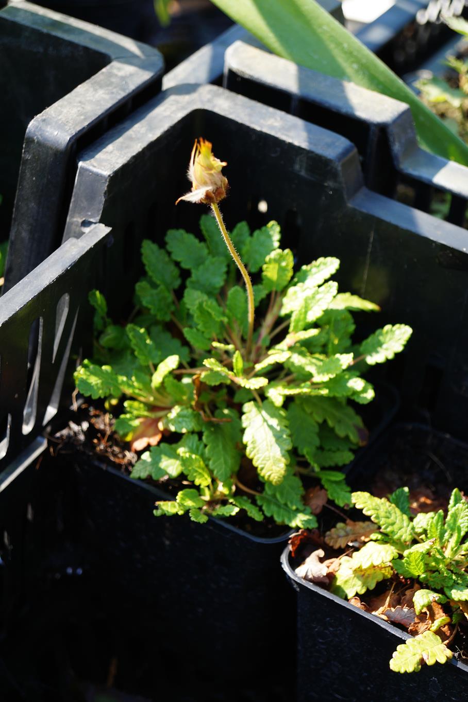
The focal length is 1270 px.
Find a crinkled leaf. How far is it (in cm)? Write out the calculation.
Location: (267, 439)
Edges: (255, 402), (276, 484)
Size in the image = √((276 − 255)² + (484 − 402)²) = 85 px
Physical size ≈ 2.8 cm
Depth = focal length × physical size / size in the image = 1270 × 2.8 / 85 = 41.8 cm
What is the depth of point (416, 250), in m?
0.456
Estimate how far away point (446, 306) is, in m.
0.463
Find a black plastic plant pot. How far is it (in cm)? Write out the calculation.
Location: (173, 578)
Edges: (44, 484), (293, 669)
Size in the image = √((293 − 44)² + (669 − 484)²) = 310 px
Physical size ≈ 11.5 cm
Depth = focal length × physical size / size in the image = 1270 × 11.5 / 310 = 47.1 cm
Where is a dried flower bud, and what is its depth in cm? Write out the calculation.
Location: (205, 175)
Edges: (202, 139), (207, 204)
Size in the image = √((207 − 202)² + (204 − 139)²) = 65 px
Physical size ≈ 2.0 cm
Depth = focal length × physical size / size in the image = 1270 × 2.0 / 65 = 39.1 cm
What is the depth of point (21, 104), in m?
0.508
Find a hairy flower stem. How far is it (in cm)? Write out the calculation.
Location: (243, 274)
Edges: (214, 202), (249, 355)
Size in the image = √((249 − 214)² + (355 − 202)²) = 157 px
Physical size ≈ 5.1 cm
Depth = focal length × physical size / size in the image = 1270 × 5.1 / 157 = 41.3 cm
